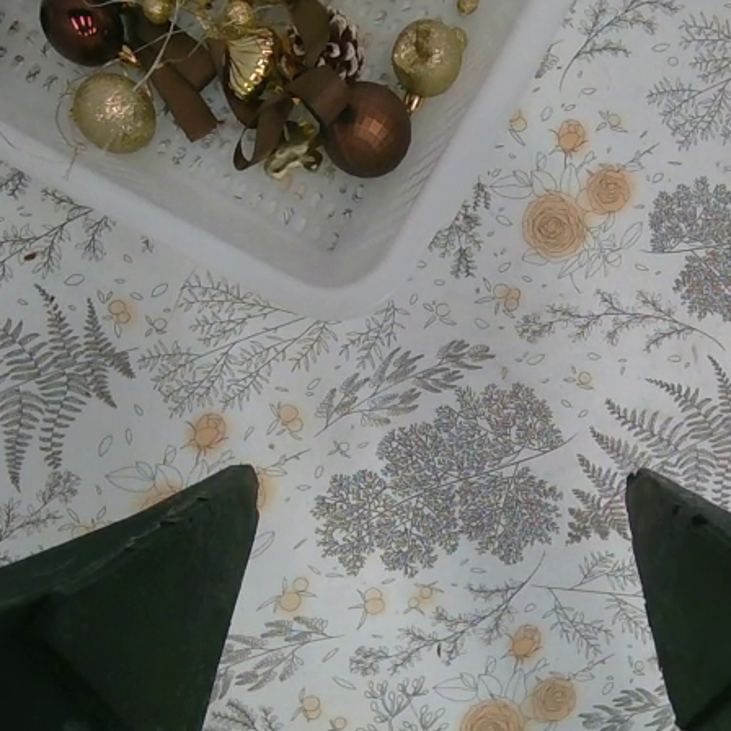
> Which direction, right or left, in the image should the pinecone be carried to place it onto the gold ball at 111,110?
Left.
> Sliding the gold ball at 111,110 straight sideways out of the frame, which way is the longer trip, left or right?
Right.
